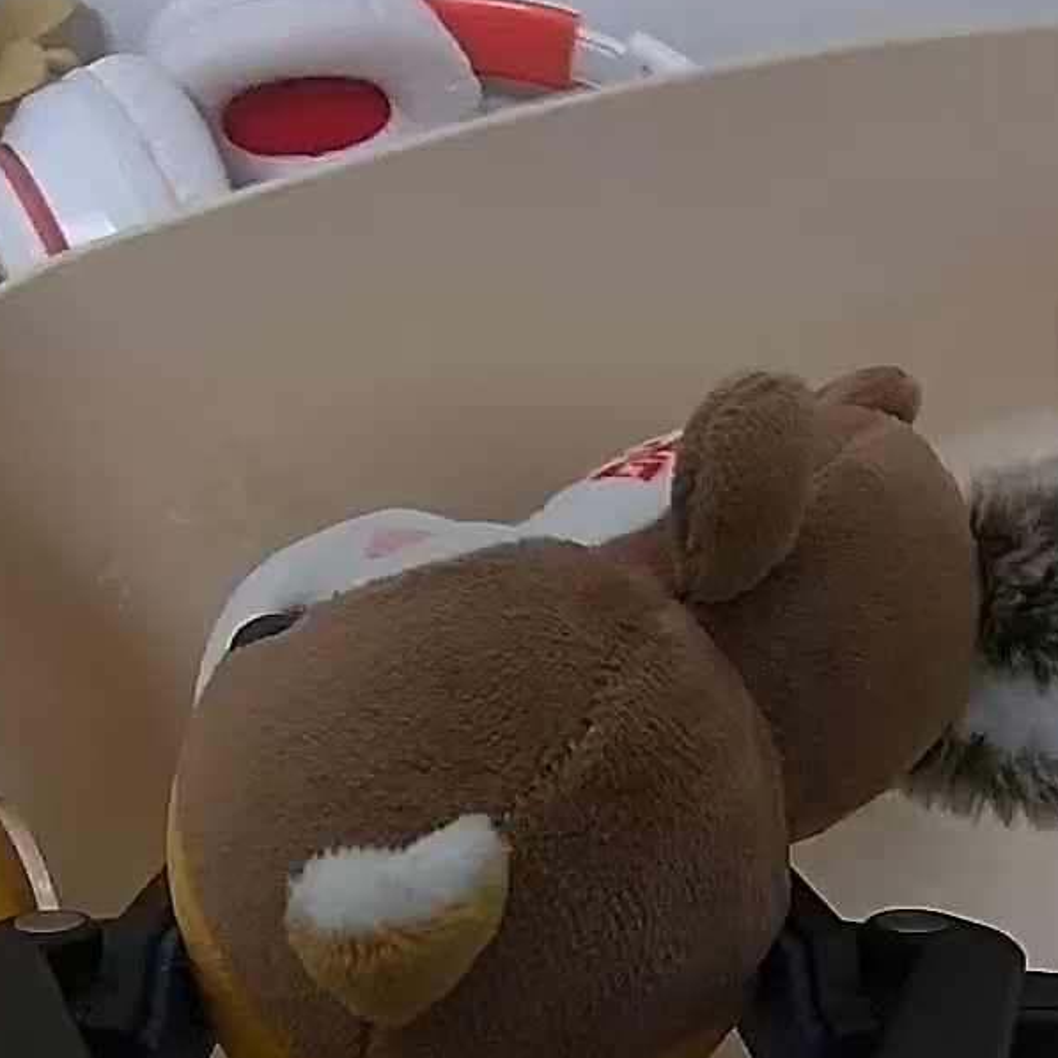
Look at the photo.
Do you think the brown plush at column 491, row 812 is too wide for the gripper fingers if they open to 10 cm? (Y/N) N
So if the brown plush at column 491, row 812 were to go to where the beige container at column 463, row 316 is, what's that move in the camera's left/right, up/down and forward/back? Left 0.4 cm, up 5.7 cm and forward 12.1 cm
